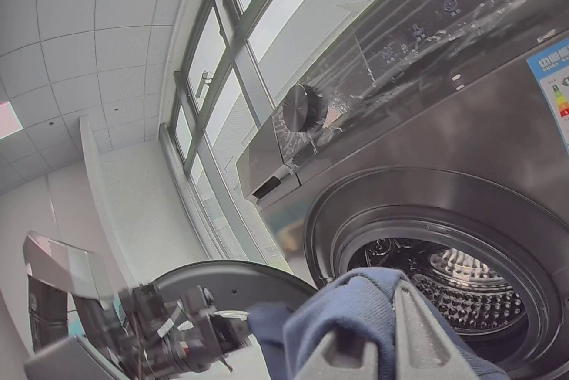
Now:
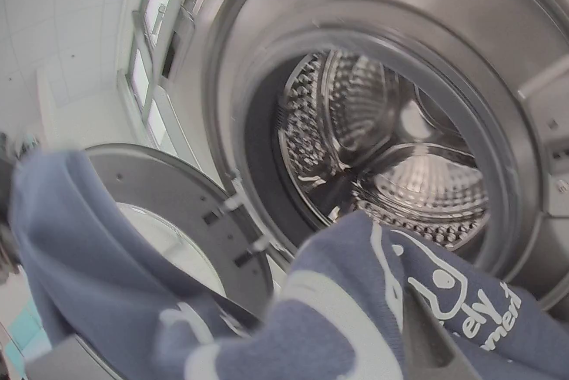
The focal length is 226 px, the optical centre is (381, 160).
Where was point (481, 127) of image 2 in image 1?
[527, 288]
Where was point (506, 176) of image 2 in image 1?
[539, 309]
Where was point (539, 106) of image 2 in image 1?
[561, 278]
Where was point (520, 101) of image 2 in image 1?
[550, 276]
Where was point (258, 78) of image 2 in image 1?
[366, 238]
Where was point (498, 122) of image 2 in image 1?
[537, 286]
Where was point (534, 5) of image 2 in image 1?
[565, 235]
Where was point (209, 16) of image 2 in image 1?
[313, 181]
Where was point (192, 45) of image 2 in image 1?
[290, 191]
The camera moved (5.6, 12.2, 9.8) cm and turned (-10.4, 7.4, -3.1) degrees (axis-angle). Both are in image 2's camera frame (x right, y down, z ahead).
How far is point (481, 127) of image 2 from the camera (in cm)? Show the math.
Match in image 1: (527, 288)
Lens distortion: too large to triangulate
Estimated depth ≈ 13.0 cm
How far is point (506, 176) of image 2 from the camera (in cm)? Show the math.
Match in image 1: (539, 309)
Lens distortion: too large to triangulate
Estimated depth ≈ 13.6 cm
